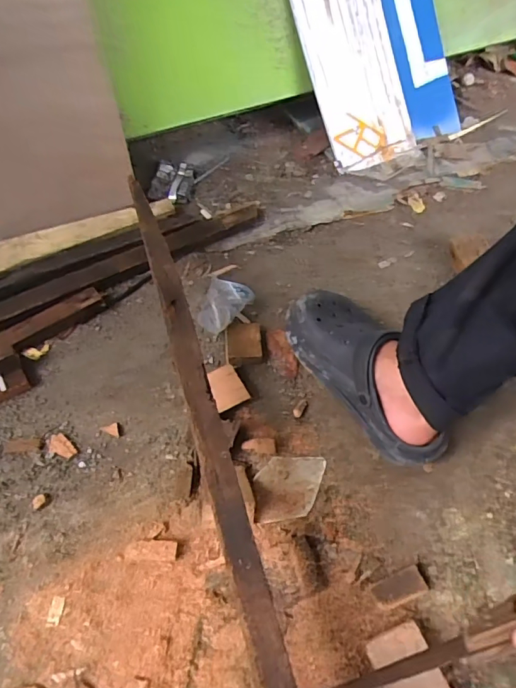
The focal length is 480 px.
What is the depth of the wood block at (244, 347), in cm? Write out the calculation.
Opposite edges: (238, 321), (238, 366)
Actual size: about 6.5 cm
Size in the image = 366 - 321 = 45 px
Distance from the camera = focal length * actual size / size in the image = 480 * 6.5 / 45 = 69.3 cm
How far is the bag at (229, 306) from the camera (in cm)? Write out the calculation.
Opposite edges: (235, 282), (214, 336)
Actual size: about 8.6 cm
Size in the image = sqrt((235 - 214)^2 + (336 - 282)^2) = 58 px
Distance from the camera = focal length * actual size / size in the image = 480 * 8.6 / 58 = 71.2 cm
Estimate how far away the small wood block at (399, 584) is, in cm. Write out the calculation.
Opposite edges: (376, 601), (423, 576)
Actual size: about 6.0 cm
Size in the image = sqrt((423 - 376)^2 + (601 - 576)^2) = 53 px
Distance from the camera = focal length * actual size / size in the image = 480 * 6.0 / 53 = 54.3 cm
